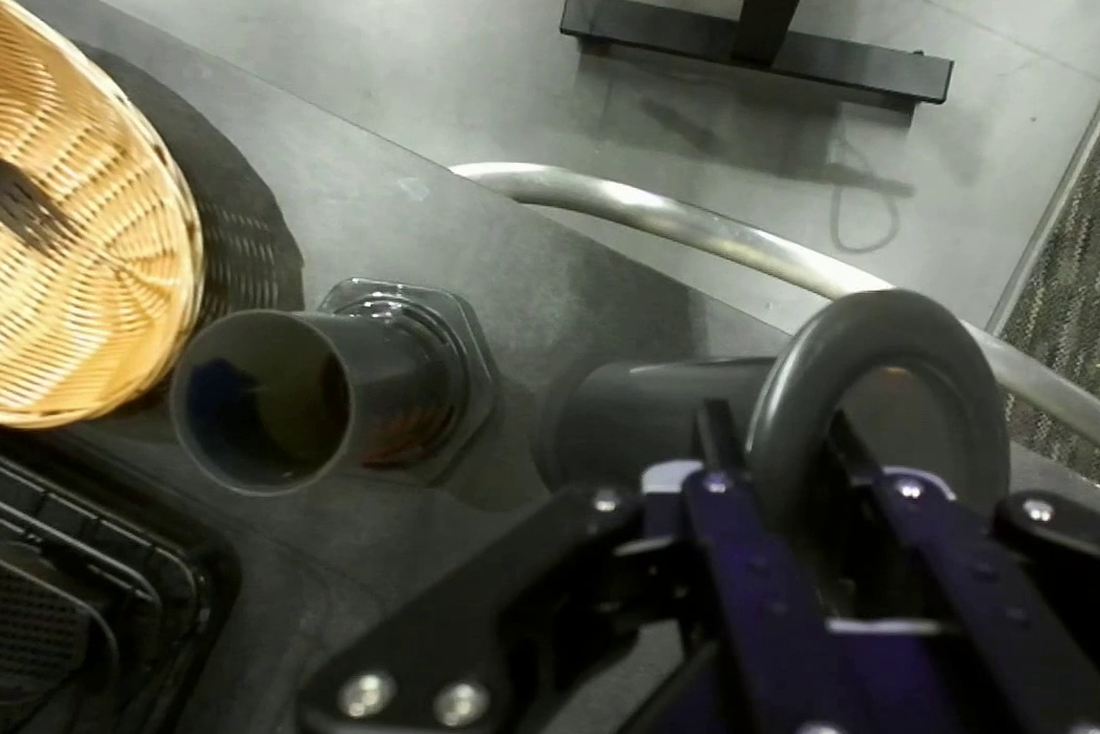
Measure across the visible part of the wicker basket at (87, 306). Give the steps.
True size ≈ 15.3 cm
Edges: (83, 56), (83, 418)
Size in pixels = 418 - 56 = 362 px
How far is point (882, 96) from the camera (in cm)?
118.6
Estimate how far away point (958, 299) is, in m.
1.195
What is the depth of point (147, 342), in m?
0.357
